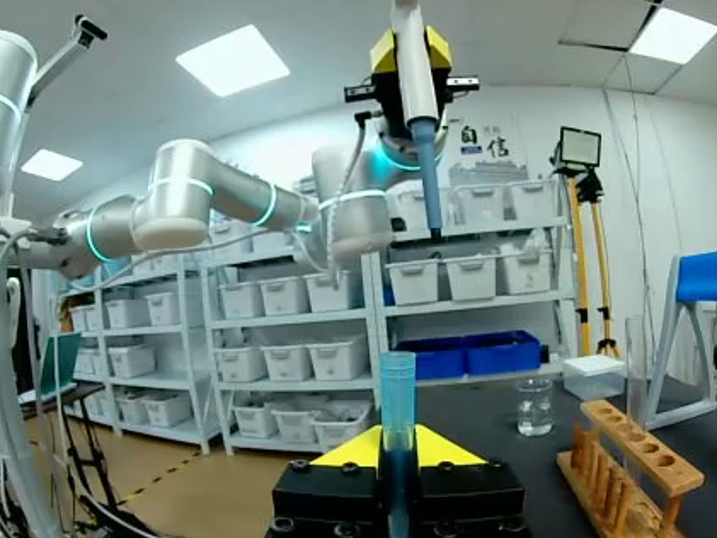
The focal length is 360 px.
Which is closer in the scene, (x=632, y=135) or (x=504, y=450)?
(x=504, y=450)

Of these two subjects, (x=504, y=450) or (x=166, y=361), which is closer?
(x=504, y=450)

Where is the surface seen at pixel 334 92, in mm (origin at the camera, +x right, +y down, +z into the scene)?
(-221, -1410, 2637)

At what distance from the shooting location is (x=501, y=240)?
226.1 centimetres

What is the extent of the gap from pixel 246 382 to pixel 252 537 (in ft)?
3.605

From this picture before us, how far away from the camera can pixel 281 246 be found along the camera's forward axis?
2.249 meters

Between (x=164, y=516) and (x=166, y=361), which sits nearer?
(x=164, y=516)

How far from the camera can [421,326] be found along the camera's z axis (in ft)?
8.180

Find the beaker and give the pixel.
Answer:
(533, 406)

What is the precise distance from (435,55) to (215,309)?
8.613 feet

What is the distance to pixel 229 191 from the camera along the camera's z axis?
65.3 cm

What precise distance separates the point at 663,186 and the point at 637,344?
298.9 centimetres

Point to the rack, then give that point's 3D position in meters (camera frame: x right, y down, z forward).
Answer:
[622, 491], at (0.216, 0.183, 0.195)

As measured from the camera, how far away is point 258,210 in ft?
2.371

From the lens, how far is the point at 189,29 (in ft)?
5.364

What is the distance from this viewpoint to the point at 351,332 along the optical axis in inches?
97.88

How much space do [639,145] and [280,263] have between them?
10.111ft

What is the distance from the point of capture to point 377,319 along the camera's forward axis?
80.48 inches

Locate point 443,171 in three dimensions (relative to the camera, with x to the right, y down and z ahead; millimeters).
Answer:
(612, -731, 2537)
